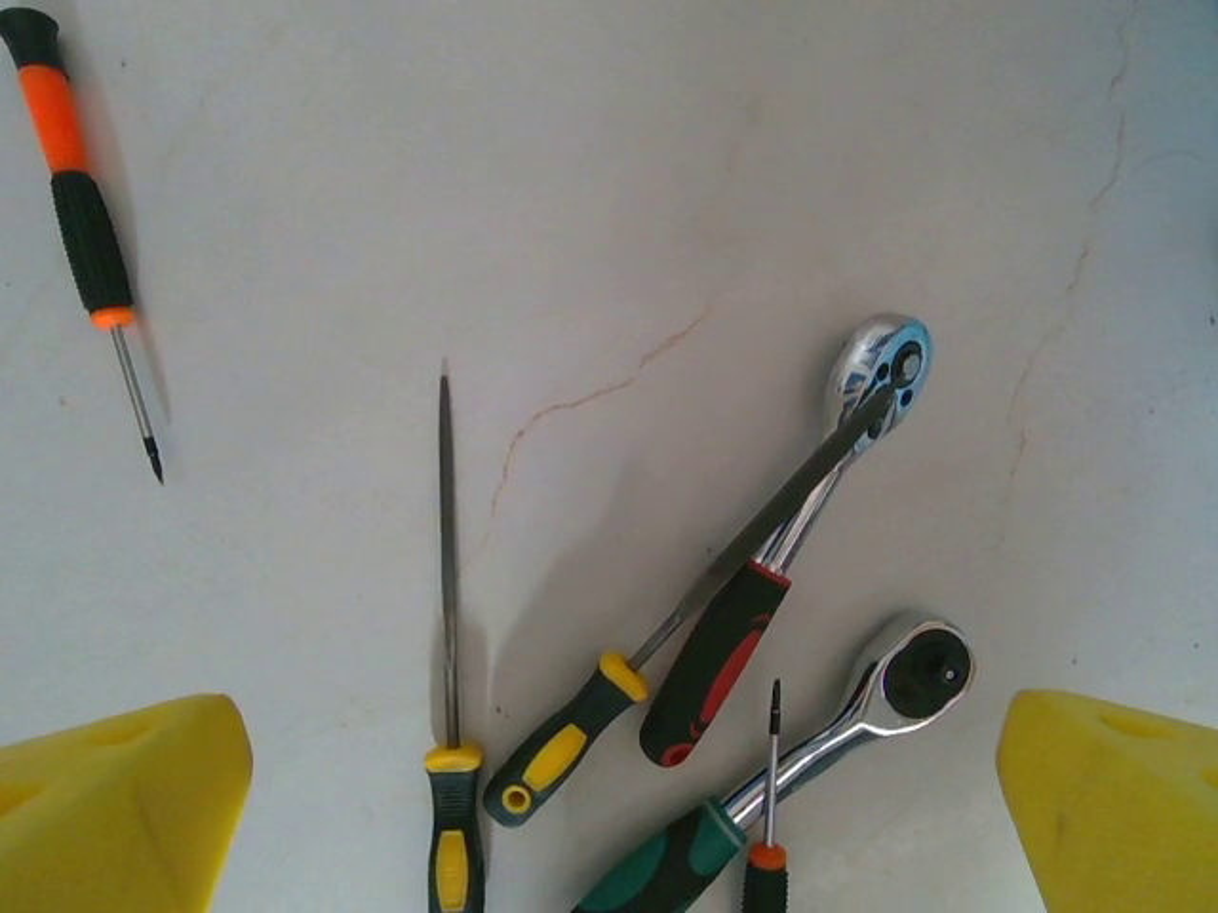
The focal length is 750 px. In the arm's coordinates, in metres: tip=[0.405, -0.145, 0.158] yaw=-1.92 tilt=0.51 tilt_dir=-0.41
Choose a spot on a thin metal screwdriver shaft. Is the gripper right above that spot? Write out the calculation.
Thin metal screwdriver shaft: at (117, 333)
Spot straight below the gripper: (607, 595)
Gap right in the image ≈ -0.149 m
Gap up in the image ≈ 0.083 m
Image right, in the arm's axes = (cos(yaw), sin(yaw)) = (cos(-1.92), sin(-1.92)) = (-0.342, -0.940)
Image up, in the arm's axes = (-sin(yaw), cos(yaw)) = (0.940, -0.342)
Move = gap right × image right + gap up × image up = -0.149 × (-0.342, -0.940) + 0.083 × (0.940, -0.342) = (0.129, 0.112) m
New position = tip + move = (0.405, -0.145) + (0.129, 0.112) = (0.534, -0.033) m
Length of the move = √(0.129² + 0.112²) = 0.171 m
Lined up (within 0.02 m)? 0.171 ≥ 0.02, so no
